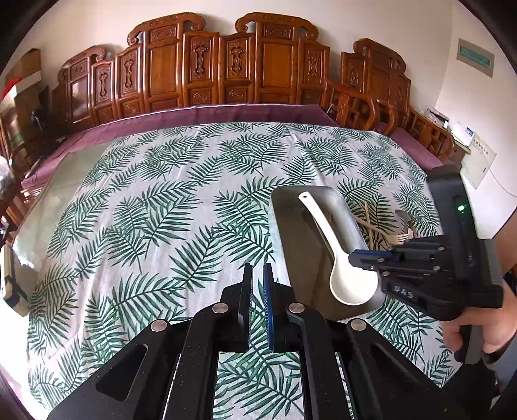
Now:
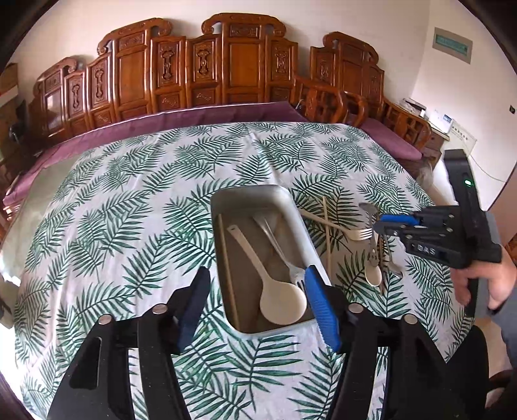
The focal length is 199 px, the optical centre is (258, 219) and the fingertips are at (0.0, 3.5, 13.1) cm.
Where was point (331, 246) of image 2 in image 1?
[374, 248]
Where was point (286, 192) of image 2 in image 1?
[339, 195]
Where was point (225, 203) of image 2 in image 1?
[281, 200]
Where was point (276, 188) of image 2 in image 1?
[328, 189]
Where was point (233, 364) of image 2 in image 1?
[288, 357]
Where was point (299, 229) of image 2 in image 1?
[351, 230]
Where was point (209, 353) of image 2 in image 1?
[265, 347]
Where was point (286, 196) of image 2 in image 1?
[338, 198]
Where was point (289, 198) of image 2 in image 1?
[340, 200]
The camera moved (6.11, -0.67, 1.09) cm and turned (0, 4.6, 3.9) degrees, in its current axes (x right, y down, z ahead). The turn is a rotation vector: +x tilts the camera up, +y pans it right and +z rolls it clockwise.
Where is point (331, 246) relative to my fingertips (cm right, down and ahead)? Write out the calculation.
Match in image 1: (374, 248)
Lens distortion: too large to triangulate
Depth ≈ 31.0 cm
Right of the camera ≈ 12.1 cm
Down from the camera ≈ 4.3 cm
Offset = (right, down, depth) − fingertips = (12.1, 4.3, 31.0) − (0.0, 3.5, 13.1) = (12.1, 0.8, 17.9) cm
Would the fingertips close on that exact spot? no
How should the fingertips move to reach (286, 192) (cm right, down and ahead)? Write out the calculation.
Match in image 1: (339, 195)
Lens distortion: too large to triangulate
Depth ≈ 30.3 cm
Right of the camera ≈ 4.4 cm
Down from the camera ≈ -4.3 cm
Offset = (right, down, depth) − fingertips = (4.4, -4.3, 30.3) − (0.0, 3.5, 13.1) = (4.4, -7.8, 17.2) cm
Would the fingertips close on that exact spot? no
